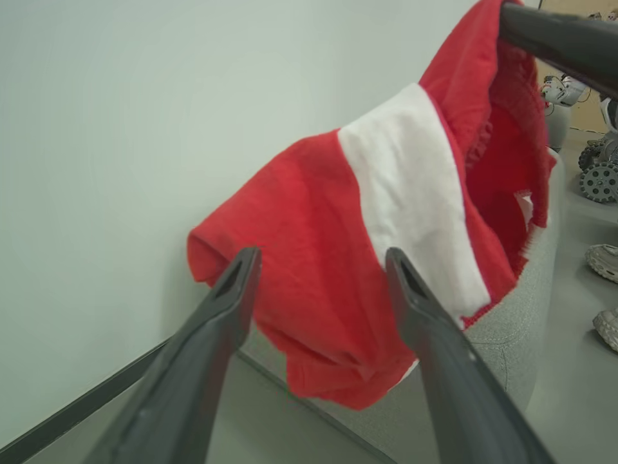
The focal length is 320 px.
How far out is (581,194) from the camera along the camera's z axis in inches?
61.36

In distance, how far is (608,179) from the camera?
1.37 metres

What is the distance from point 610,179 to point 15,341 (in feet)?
6.88

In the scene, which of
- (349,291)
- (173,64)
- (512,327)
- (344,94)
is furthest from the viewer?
(344,94)

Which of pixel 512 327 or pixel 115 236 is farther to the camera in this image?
pixel 115 236

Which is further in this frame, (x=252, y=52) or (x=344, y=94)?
(x=344, y=94)

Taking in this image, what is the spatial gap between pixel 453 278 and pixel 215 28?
57.1 centimetres

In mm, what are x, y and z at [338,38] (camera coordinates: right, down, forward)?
(72, -456, 743)

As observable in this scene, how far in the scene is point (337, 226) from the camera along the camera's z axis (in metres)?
0.14

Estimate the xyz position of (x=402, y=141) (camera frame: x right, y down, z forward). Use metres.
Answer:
(0.038, -0.036, 0.126)

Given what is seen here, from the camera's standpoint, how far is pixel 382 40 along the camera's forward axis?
88.0cm

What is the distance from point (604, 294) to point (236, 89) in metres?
1.17

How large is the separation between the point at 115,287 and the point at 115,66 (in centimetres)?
34.1

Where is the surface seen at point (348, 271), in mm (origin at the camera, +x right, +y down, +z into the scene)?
(18, 17, 135)

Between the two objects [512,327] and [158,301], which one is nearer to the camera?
[512,327]

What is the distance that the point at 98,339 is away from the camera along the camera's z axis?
531 mm

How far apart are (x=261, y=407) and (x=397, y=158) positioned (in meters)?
0.58

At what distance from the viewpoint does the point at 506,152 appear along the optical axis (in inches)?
5.54

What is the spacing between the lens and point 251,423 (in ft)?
1.78

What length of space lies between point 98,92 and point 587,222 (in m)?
1.75

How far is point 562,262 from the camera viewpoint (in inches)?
40.41

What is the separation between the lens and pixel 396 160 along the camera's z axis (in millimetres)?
125

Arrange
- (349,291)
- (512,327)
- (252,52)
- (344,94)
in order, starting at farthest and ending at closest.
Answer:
(344,94) > (252,52) > (512,327) > (349,291)
